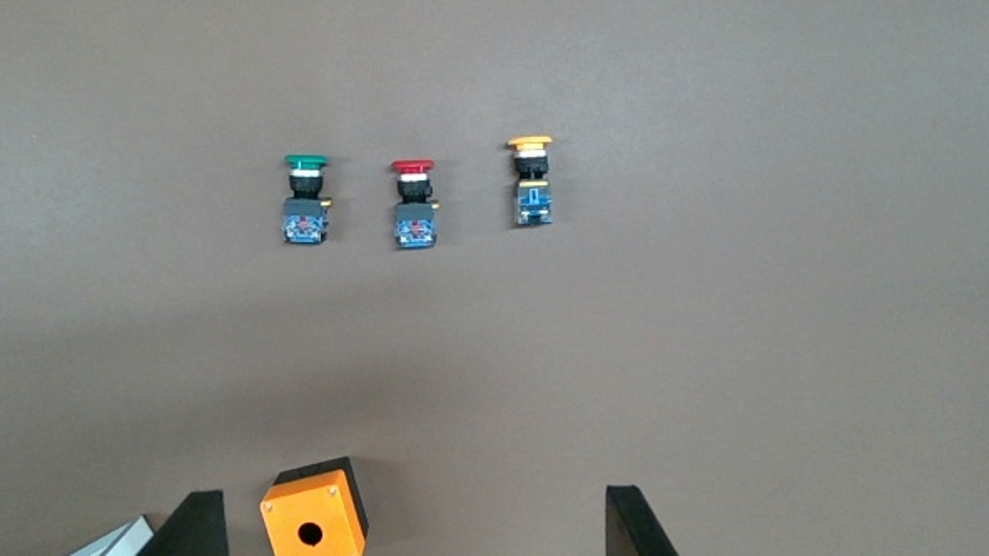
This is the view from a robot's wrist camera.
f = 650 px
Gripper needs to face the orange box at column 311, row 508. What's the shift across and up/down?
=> Adjust 4.5 inches to the left and 7.8 inches down.
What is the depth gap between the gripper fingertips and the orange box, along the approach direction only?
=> 14.9 inches or so.
